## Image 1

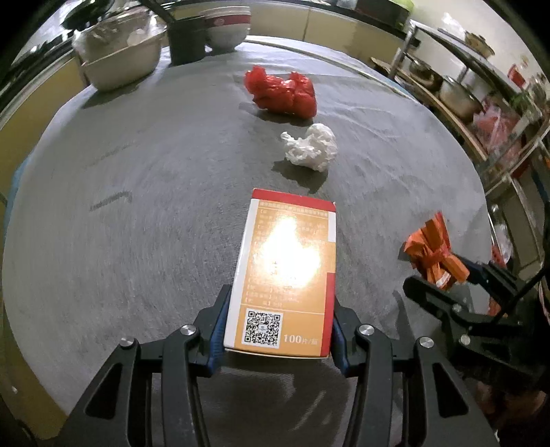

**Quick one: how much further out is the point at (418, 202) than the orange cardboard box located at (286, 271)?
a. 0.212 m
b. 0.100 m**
b. 0.100 m

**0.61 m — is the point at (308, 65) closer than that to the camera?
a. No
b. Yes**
b. Yes

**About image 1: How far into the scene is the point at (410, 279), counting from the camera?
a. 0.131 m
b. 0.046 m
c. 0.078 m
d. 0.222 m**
a. 0.131 m

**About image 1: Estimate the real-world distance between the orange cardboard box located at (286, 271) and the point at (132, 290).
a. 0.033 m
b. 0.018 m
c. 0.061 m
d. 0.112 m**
d. 0.112 m

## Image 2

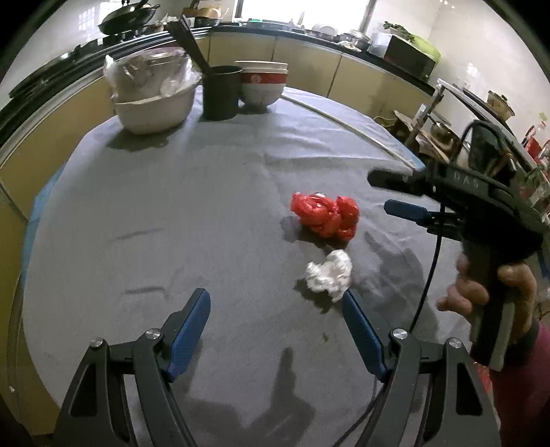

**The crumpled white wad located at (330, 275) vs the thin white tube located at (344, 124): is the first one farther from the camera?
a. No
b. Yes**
a. No

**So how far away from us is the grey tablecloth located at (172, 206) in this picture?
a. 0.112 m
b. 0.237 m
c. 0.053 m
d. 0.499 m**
b. 0.237 m

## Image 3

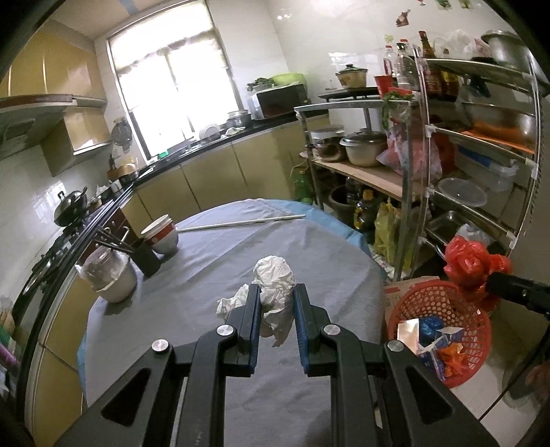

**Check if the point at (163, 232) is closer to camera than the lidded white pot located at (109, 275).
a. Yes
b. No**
b. No

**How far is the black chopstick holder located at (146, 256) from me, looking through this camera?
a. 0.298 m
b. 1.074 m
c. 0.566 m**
c. 0.566 m

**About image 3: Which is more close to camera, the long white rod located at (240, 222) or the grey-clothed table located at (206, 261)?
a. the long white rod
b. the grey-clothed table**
b. the grey-clothed table

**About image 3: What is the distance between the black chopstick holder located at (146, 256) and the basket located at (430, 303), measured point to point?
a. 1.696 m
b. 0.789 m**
b. 0.789 m

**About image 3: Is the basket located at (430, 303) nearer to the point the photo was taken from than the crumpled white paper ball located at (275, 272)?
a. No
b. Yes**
a. No

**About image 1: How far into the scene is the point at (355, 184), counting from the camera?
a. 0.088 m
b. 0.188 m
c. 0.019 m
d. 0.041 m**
b. 0.188 m

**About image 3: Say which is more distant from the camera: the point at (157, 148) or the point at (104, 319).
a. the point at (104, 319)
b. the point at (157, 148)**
b. the point at (157, 148)

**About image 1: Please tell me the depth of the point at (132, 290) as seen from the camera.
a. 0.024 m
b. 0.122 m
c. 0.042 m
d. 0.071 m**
b. 0.122 m

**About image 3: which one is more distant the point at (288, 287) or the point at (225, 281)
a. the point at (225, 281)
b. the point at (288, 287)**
a. the point at (225, 281)

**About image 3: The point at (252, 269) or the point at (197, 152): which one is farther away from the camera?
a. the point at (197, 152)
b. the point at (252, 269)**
a. the point at (197, 152)

